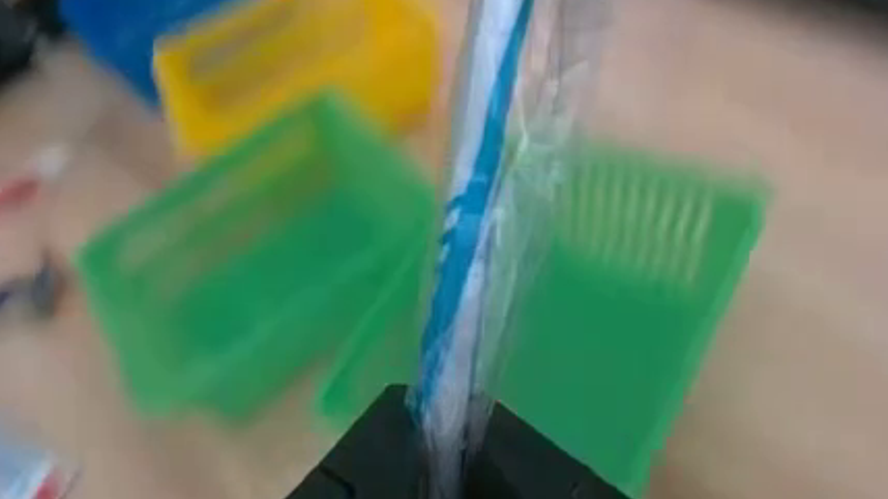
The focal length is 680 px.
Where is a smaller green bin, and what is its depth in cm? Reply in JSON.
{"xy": [234, 272], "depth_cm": 36.5}
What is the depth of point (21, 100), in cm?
53.1
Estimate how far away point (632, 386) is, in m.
0.27
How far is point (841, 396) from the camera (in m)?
0.25
